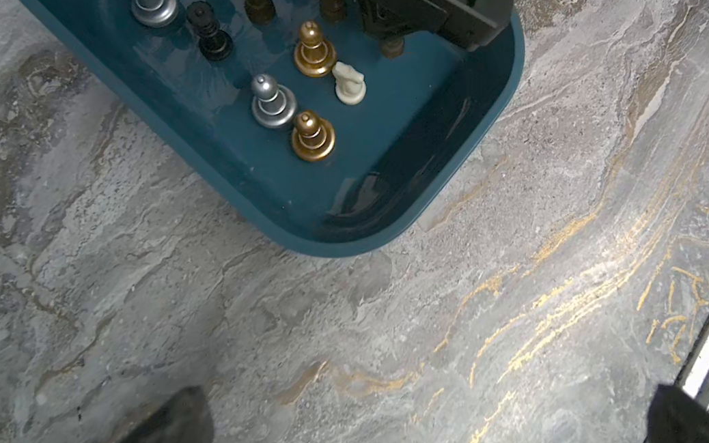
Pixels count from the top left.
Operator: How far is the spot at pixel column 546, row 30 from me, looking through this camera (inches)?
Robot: Roughly 10.9 inches.
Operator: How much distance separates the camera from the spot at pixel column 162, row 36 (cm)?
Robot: The spot at pixel column 162, row 36 sits about 28.3 centimetres away.
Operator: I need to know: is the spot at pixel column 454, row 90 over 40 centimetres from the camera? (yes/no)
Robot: No.
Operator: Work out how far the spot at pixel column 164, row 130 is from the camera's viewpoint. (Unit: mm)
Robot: Maybe 210 millimetres.
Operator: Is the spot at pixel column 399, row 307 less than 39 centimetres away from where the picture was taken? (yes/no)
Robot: Yes.
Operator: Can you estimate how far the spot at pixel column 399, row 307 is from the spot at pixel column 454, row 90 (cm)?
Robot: That's roughly 12.5 centimetres.
